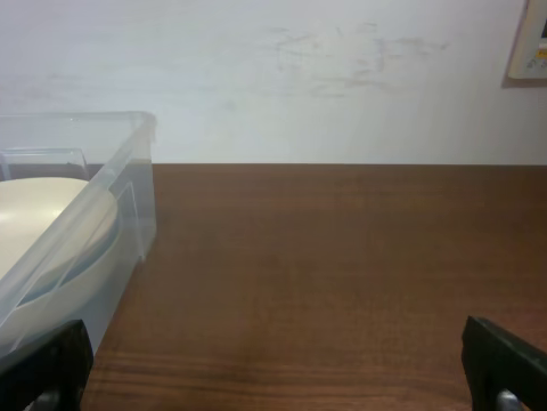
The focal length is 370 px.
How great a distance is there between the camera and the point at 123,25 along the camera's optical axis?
53.9cm

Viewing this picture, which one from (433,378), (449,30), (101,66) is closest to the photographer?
(433,378)

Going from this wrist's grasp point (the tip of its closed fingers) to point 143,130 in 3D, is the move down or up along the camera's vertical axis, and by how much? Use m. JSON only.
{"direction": "up", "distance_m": 0.106}

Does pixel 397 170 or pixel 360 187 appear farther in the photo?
pixel 397 170

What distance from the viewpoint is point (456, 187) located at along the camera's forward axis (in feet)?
1.797

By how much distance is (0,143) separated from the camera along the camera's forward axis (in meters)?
0.410

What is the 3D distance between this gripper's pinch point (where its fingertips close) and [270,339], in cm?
22.2

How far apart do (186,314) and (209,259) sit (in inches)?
3.16

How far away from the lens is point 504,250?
1.348ft

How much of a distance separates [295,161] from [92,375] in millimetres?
442

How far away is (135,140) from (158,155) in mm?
307

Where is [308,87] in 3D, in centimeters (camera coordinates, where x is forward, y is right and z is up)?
(57.4, 5.4, 18.3)

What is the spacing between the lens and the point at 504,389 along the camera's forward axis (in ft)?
0.261

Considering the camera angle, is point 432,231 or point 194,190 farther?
point 194,190

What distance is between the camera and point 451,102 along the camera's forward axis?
57.0 centimetres

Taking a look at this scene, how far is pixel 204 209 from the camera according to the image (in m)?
0.490

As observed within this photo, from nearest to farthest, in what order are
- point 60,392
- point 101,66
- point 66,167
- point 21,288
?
point 60,392
point 21,288
point 66,167
point 101,66

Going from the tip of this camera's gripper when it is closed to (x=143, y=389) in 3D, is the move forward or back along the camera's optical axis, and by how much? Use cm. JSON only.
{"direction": "forward", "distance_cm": 16.9}

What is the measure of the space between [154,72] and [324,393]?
50.8 centimetres

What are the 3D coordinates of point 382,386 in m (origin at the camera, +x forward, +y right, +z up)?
(0.268, 0.079, -0.131)

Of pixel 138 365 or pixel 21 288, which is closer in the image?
pixel 21 288

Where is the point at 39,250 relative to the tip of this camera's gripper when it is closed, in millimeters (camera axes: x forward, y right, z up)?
(96, -121, 11)

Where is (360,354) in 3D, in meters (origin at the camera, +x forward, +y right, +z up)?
(0.292, 0.069, -0.117)

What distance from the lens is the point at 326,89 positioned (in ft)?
1.885

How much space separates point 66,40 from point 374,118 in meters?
0.488

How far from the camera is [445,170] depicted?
60.2 centimetres

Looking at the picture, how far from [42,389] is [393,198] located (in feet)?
1.623
